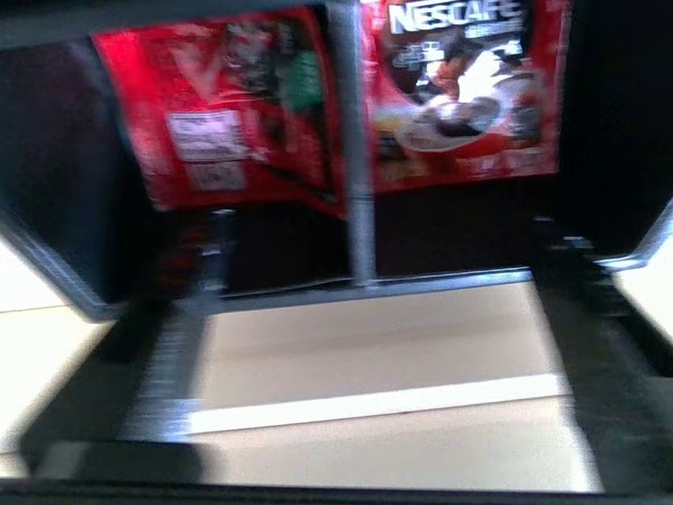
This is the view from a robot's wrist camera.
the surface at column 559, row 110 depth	5.7 inches
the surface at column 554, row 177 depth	6.2 inches
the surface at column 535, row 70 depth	5.4 inches
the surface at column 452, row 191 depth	6.1 inches
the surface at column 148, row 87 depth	5.3 inches
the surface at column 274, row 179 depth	6.1 inches
